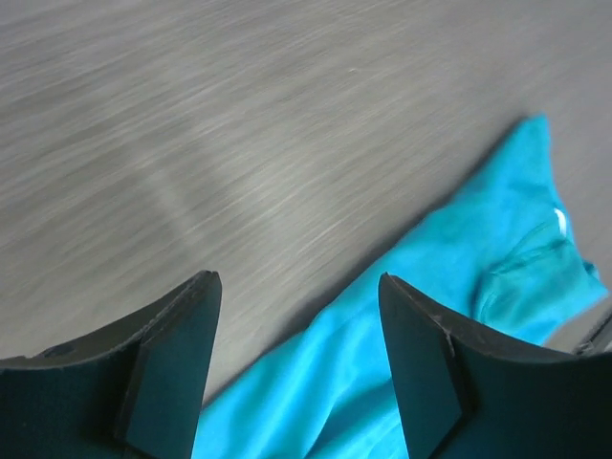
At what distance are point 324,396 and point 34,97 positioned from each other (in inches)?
9.70

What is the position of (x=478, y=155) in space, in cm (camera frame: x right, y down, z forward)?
(15.0, -6.7, 32.6)

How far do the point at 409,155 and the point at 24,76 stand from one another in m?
0.248

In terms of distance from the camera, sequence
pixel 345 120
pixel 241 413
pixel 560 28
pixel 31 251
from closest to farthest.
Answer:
pixel 31 251, pixel 241 413, pixel 345 120, pixel 560 28

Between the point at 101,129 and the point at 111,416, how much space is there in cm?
18.2

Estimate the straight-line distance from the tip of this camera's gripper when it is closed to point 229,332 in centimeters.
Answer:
11.5

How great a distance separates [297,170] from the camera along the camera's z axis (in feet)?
0.834

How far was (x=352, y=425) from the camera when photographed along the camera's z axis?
271 mm

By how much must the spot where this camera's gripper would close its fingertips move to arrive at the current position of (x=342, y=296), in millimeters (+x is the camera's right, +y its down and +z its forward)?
(28, 27, 112)

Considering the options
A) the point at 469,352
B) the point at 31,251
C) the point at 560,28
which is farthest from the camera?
the point at 560,28

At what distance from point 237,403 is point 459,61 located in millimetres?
311

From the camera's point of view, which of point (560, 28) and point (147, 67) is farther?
point (560, 28)

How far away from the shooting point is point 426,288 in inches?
10.93

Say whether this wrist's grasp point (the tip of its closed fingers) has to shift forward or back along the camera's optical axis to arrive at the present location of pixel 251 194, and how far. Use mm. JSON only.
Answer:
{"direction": "forward", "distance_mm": 93}

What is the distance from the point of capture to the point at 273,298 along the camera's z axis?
0.255m

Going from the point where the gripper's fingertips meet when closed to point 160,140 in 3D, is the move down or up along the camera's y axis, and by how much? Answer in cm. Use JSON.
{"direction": "up", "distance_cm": 7.1}

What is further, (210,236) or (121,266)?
(210,236)

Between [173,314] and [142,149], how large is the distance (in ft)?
0.484

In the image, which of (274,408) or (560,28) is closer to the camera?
(274,408)

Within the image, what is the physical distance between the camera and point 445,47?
0.301 m

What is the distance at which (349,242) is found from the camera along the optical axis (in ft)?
0.907

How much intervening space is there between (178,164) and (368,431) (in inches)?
8.87

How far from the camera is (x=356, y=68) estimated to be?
267mm

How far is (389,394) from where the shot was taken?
27.9cm

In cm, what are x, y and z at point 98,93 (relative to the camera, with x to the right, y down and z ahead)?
(-11.2, -7.5, 20.1)

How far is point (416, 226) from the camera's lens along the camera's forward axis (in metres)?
0.293

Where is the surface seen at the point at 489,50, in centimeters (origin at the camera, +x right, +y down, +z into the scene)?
(15.8, -15.7, 32.2)
